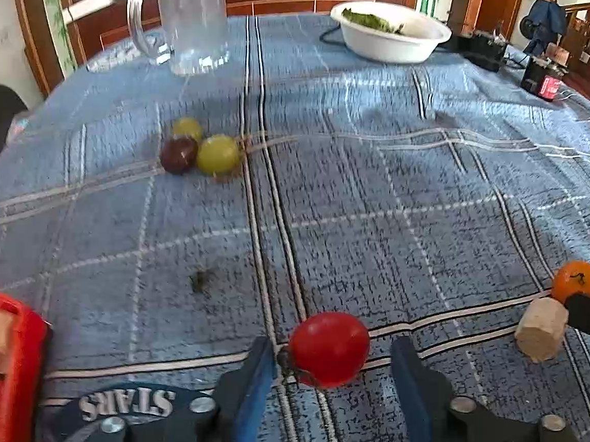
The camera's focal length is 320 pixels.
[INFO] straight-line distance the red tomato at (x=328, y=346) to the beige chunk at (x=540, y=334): 9.9cm
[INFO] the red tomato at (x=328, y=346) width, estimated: 3.0cm
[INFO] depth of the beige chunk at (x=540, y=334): 12.1cm
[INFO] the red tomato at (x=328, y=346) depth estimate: 10.8cm
